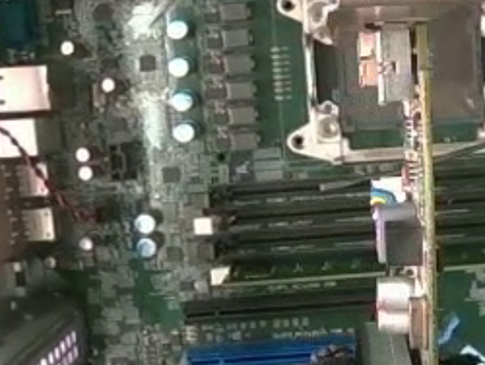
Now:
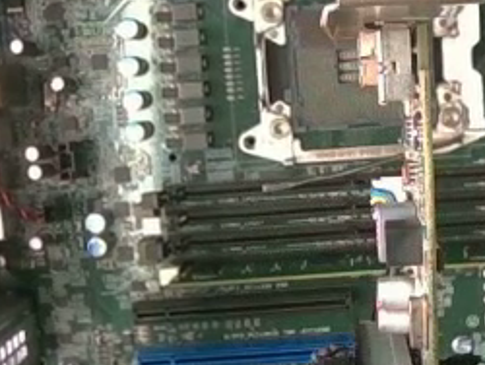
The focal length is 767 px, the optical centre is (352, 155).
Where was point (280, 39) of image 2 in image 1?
[328, 39]
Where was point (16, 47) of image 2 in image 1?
[66, 49]
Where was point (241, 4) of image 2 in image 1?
[289, 5]
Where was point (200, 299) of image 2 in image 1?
[249, 299]
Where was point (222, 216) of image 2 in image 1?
[270, 215]
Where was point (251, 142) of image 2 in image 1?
[299, 142]
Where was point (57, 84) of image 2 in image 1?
[107, 85]
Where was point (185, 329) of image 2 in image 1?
[232, 328]
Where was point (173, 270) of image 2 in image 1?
[224, 270]
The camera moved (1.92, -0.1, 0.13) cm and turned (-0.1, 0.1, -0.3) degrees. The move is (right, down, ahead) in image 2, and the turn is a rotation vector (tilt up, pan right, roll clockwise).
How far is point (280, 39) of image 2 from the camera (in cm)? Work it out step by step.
Same point in image 1: (328, 39)
Lens distortion: small
Corrected for the turn = (328, 39) rotated by (0.1, -0.1, 0.3) degrees = (327, 37)
Parallax in x = 327 - 280 = 47 px
Pixels from centre = 327 - 352 = -25 px
Depth = (focal length * move right - pixels from centre * move ahead) / parallax = (767 * 1.92 - (-25) * 0.13) / 47 = (1472.64 - (-3.25)) / 47 = 1475.89 / 47 = 31.4 cm
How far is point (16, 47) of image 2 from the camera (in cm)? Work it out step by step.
Same point in image 1: (66, 49)
Lens distortion: small
Corrected for the turn = (66, 49) rotated by (0.1, -0.1, 0.3) degrees = (65, 46)
Parallax in x = 65 - 16 = 49 px
Pixels from centre = 65 - 352 = -287 px
Depth = (focal length * move right - pixels from centre * move ahead) / parallax = (767 * 1.92 - (-287) * 0.13) / 49 = (1472.64 - (-37.31)) / 49 = 1509.95 / 49 = 30.8 cm
